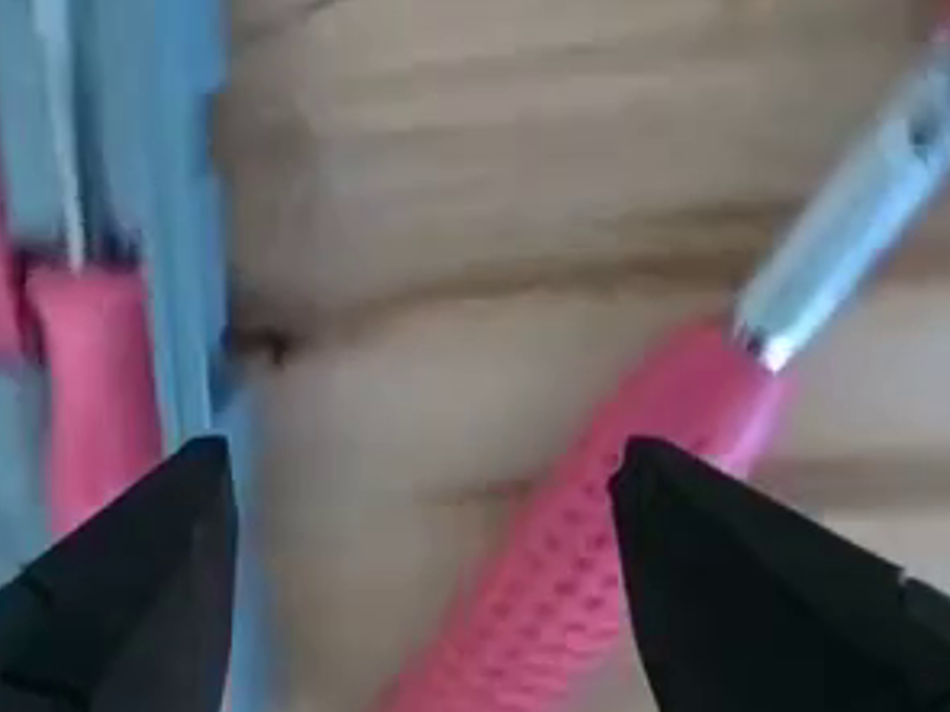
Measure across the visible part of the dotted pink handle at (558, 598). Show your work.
Actual size ≈ 2.1 cm
Edges: (499, 554), (612, 639)
Size in pixels = √((612 − 499)² + (639 − 554)²) = 141 px
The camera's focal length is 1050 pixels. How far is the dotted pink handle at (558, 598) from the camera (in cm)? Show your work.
Depth = focal length × actual size ÷ size in pixels = 1050 × 2.1 ÷ 141 = 15.6 cm
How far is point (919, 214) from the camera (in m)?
0.138
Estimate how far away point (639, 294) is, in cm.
15.4
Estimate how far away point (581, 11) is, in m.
0.144
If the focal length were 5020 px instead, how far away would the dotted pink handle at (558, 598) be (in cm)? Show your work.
Depth = focal length × actual size ÷ size in pixels = 5020 × 2.1 ÷ 141 = 74.8 cm
